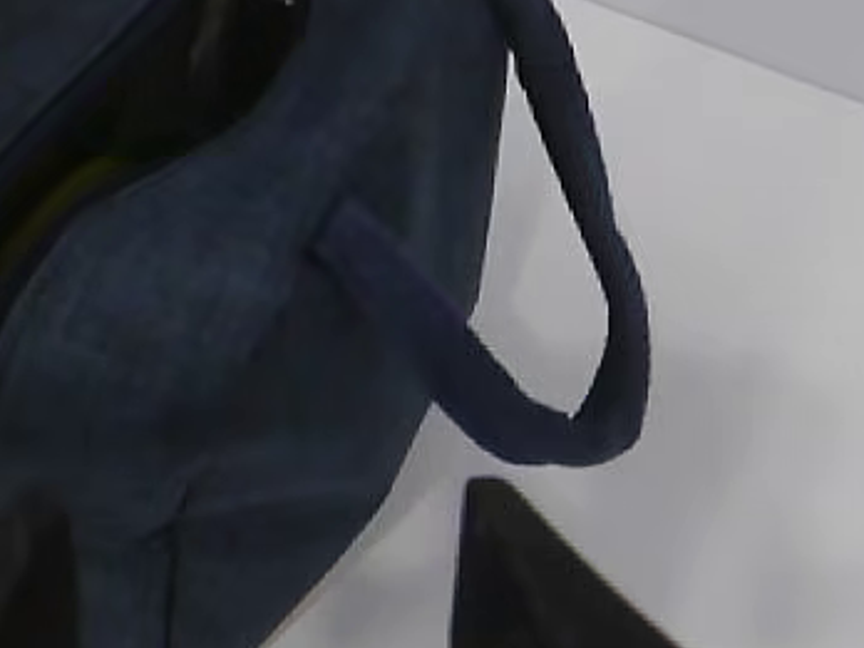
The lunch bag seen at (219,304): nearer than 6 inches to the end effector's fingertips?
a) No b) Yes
b) Yes
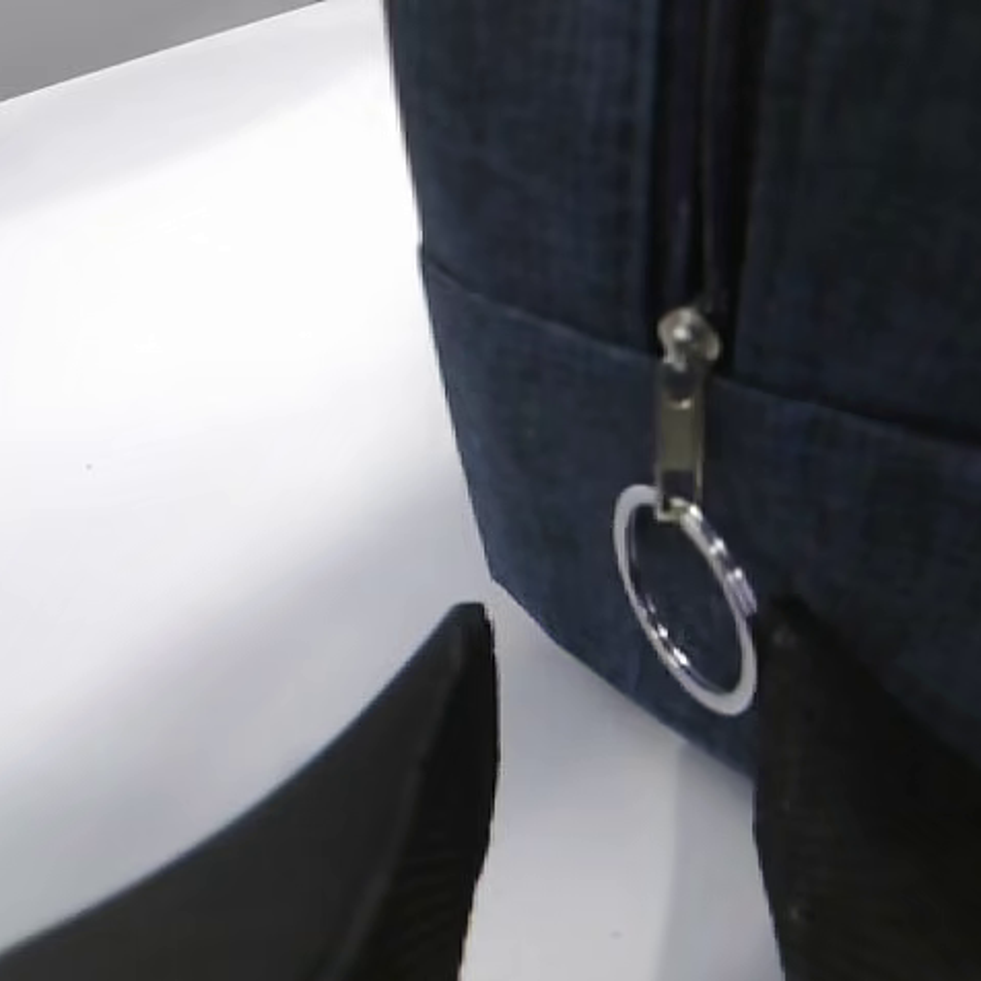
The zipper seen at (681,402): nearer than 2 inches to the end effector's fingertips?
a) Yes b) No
a) Yes
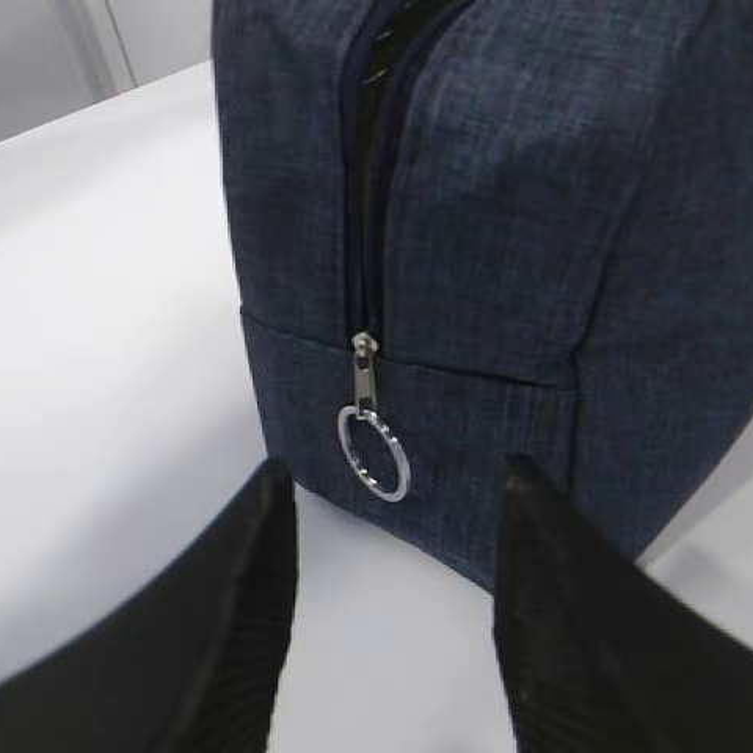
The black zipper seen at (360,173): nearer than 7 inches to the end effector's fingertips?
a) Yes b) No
a) Yes
